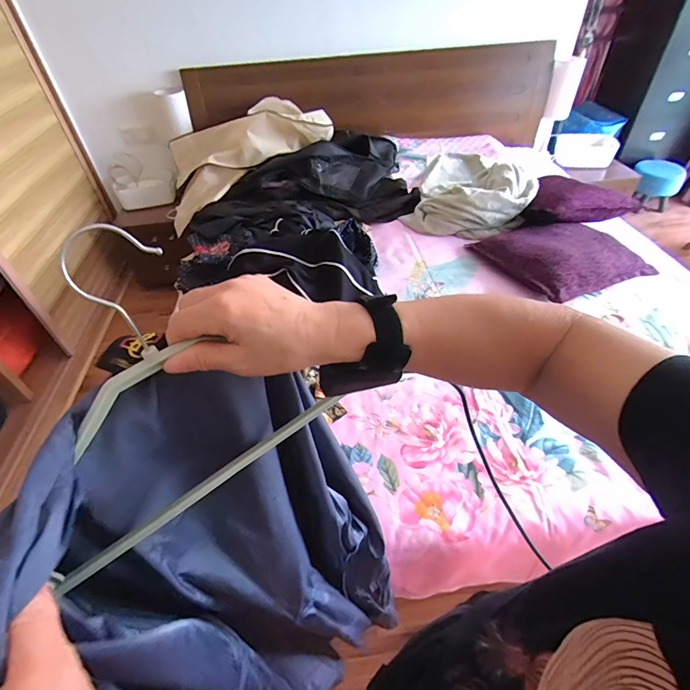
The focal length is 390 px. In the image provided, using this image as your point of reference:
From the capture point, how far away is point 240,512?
38.2 cm

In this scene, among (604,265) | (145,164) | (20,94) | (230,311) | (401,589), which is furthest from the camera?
(145,164)

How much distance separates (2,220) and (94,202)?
50.5 centimetres

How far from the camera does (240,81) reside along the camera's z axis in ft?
5.904

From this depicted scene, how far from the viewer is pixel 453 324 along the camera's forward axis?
0.964 feet

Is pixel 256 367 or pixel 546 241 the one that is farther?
pixel 546 241

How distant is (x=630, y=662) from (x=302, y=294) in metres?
1.050

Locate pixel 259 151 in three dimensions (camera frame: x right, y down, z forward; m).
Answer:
(-0.375, -0.851, 1.721)

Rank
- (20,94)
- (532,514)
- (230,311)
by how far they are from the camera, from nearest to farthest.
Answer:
1. (230,311)
2. (532,514)
3. (20,94)

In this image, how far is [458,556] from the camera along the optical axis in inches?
31.04

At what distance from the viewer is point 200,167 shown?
5.798 feet

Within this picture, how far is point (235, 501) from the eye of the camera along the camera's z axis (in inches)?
14.66

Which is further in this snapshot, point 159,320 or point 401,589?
point 159,320

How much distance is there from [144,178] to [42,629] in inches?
89.19

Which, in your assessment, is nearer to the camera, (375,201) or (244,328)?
(244,328)

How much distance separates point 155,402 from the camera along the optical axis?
1.019 ft

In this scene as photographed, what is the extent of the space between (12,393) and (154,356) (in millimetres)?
1667

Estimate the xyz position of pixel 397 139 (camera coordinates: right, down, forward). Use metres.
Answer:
(0.251, -0.979, 1.867)

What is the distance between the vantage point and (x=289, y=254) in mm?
1244

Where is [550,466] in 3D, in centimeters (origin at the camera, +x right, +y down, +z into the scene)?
(43.9, 25.9, 83.7)

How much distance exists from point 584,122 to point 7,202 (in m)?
2.841

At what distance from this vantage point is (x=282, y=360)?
27.0 cm

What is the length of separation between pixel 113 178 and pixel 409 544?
219.5 centimetres
